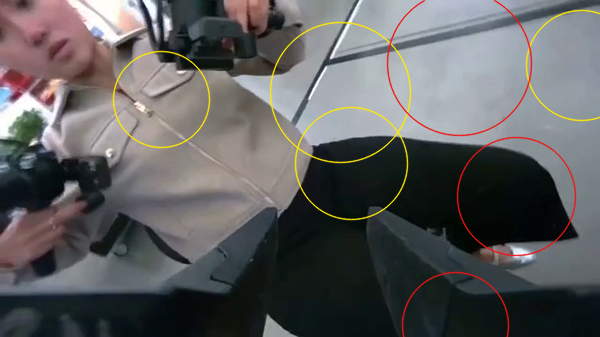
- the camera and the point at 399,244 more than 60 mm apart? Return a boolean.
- True
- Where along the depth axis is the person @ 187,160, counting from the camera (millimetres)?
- Approximately 440 mm
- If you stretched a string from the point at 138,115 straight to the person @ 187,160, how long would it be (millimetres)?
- Approximately 91 mm
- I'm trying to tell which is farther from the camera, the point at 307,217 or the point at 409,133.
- The point at 409,133
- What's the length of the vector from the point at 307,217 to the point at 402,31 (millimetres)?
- Approximately 1831 mm
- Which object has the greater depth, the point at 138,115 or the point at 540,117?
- The point at 540,117
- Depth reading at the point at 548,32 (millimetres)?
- Approximately 1303 mm
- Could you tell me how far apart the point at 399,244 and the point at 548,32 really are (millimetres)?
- Approximately 1727 mm
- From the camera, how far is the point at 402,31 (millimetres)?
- Approximately 1929 mm
